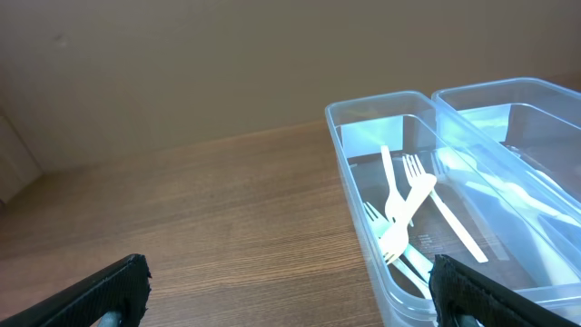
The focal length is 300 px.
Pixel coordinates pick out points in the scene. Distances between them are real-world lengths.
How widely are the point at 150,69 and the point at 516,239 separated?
60.0 cm

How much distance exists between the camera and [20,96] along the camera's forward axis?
0.56 metres

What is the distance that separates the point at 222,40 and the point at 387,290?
49.5cm

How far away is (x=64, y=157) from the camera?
62.4cm

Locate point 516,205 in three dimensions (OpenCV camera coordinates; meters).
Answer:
(0.212, 0.039, 0.275)

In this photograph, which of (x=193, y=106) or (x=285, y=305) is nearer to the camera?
(x=285, y=305)

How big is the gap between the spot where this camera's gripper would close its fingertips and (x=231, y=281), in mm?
235

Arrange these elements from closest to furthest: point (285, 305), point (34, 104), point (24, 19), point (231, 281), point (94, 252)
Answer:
point (285, 305) < point (231, 281) < point (94, 252) < point (24, 19) < point (34, 104)

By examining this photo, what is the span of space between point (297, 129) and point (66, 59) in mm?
440

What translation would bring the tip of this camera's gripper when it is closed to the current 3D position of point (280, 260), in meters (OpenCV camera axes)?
(-0.011, 0.070, 0.223)

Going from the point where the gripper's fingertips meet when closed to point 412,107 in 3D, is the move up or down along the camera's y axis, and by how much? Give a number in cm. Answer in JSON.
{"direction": "up", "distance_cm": 11.2}

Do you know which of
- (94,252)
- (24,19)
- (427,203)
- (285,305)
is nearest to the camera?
(285,305)

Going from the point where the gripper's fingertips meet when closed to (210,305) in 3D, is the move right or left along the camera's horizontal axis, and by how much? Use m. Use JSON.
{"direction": "left", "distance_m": 0.078}

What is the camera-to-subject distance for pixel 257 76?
0.56 meters

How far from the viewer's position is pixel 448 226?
0.31 m

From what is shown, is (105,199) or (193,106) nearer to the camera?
(105,199)

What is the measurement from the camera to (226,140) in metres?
0.60

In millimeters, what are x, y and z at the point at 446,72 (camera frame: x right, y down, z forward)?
(304, -182, 576)

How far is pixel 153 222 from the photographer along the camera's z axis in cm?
41.7

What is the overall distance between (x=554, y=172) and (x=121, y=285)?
458 millimetres

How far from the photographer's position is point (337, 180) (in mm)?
423

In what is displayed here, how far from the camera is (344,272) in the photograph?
29.0cm

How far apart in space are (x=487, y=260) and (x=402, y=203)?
0.11 meters

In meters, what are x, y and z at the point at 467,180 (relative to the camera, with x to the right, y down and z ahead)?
(0.204, 0.018, 0.340)

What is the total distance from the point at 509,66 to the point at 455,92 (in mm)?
313

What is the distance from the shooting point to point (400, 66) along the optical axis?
0.57m
